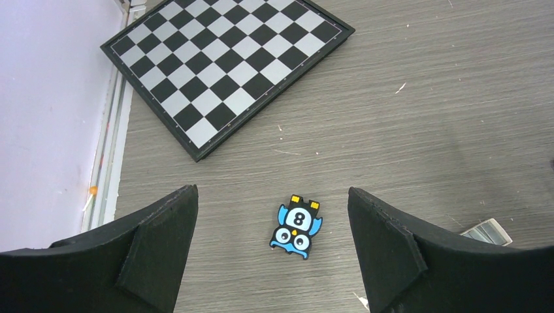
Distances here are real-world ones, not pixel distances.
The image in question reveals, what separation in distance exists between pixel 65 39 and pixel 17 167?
0.22 m

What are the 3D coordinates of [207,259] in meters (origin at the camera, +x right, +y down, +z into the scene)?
(-0.087, 0.127, 0.352)

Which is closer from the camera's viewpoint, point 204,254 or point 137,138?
point 204,254

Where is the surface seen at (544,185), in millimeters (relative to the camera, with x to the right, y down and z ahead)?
(319, 32, 332)

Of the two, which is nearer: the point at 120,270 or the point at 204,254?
the point at 120,270

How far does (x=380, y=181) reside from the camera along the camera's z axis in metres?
0.36

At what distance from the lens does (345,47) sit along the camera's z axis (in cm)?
44.9

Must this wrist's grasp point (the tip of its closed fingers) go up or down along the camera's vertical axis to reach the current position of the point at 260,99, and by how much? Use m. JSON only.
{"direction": "up", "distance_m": 0.103}

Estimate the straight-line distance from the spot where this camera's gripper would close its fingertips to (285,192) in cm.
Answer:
22.5

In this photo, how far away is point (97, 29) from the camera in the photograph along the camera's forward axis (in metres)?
0.51

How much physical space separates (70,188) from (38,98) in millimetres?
137

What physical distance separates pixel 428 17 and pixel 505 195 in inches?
11.77

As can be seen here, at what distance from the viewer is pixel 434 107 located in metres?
0.39

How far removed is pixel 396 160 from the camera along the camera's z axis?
0.37m

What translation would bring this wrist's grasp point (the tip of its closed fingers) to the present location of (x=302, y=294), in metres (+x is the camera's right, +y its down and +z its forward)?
(0.032, 0.139, 0.174)

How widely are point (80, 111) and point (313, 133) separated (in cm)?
38.1

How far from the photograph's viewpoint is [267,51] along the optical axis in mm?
440

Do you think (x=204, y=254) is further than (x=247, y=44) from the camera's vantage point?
No

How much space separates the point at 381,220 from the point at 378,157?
0.948ft

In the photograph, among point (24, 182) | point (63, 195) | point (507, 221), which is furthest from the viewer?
point (63, 195)

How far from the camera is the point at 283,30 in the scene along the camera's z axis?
1.485 feet

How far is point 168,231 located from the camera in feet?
0.36

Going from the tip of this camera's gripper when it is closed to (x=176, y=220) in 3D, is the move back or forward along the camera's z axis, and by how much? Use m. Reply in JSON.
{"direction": "back", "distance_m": 0.032}

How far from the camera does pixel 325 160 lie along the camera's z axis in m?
0.38

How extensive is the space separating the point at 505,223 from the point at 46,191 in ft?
1.93

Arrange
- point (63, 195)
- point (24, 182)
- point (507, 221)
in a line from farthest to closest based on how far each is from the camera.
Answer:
point (63, 195) → point (24, 182) → point (507, 221)

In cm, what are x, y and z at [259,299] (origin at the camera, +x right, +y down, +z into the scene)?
(-2.0, 16.5, 32.7)
